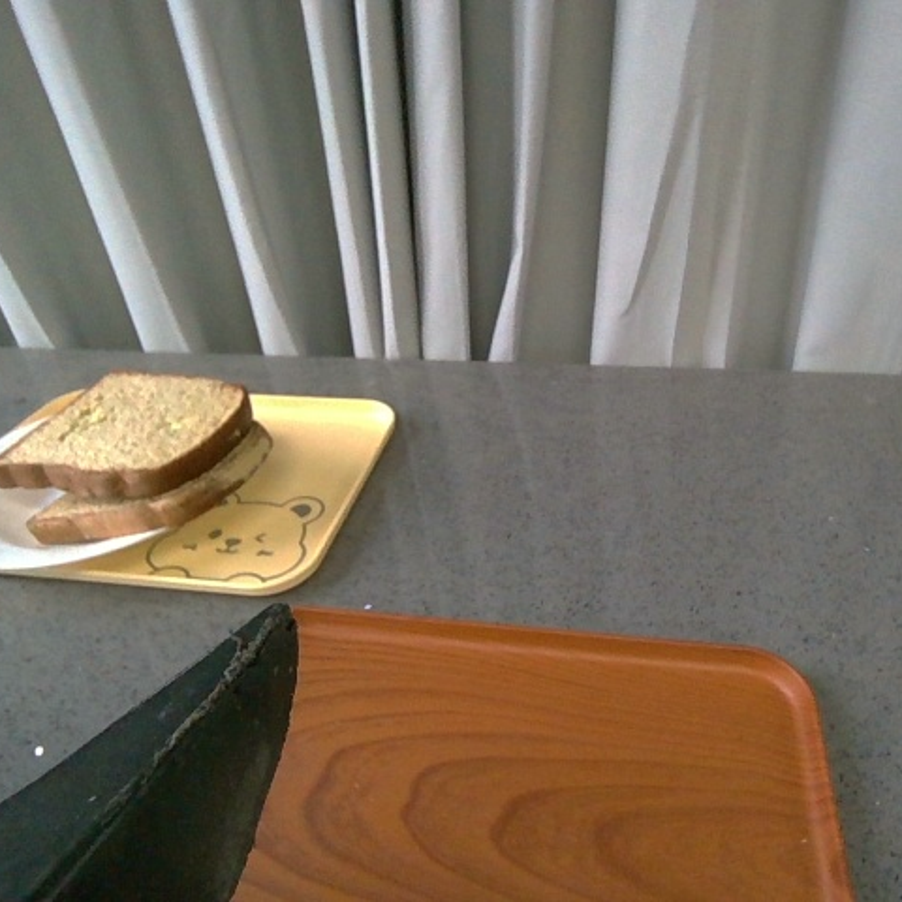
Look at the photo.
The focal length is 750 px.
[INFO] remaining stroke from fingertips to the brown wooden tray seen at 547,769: 15.5 centimeters.
